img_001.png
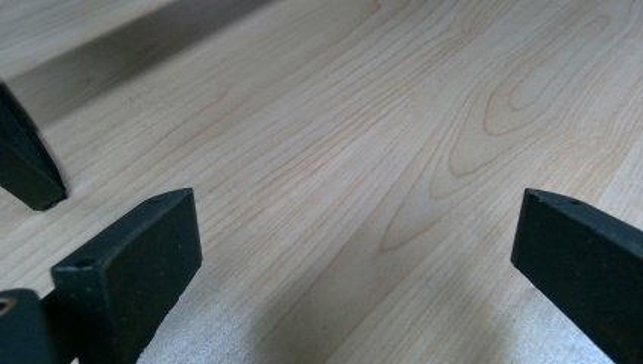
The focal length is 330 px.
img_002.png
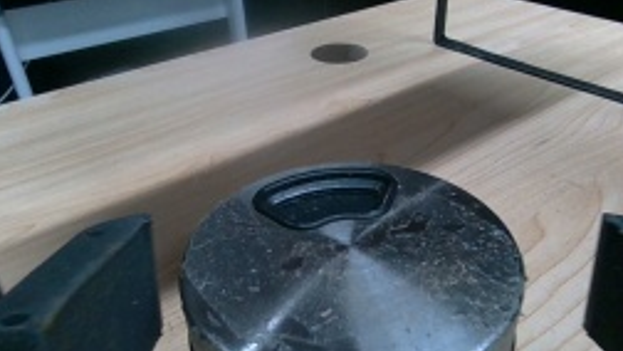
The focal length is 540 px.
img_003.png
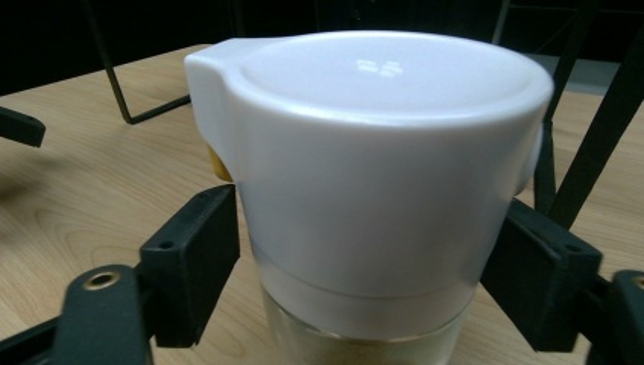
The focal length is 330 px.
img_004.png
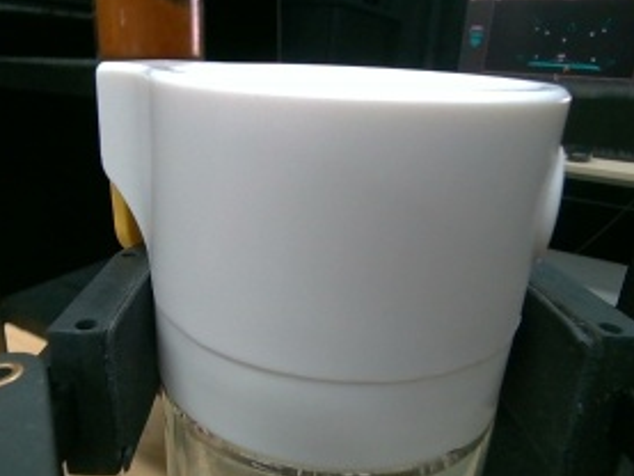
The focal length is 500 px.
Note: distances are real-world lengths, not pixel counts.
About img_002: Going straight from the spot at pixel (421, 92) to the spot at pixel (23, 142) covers 34.6cm.
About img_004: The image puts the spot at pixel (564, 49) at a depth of 187.9cm.
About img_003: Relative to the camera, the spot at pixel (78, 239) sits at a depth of 22.9cm.
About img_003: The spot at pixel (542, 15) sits 126.3cm from the camera.
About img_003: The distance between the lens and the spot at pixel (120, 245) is 22.4cm.
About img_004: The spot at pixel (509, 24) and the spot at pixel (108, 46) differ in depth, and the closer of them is the spot at pixel (108, 46).
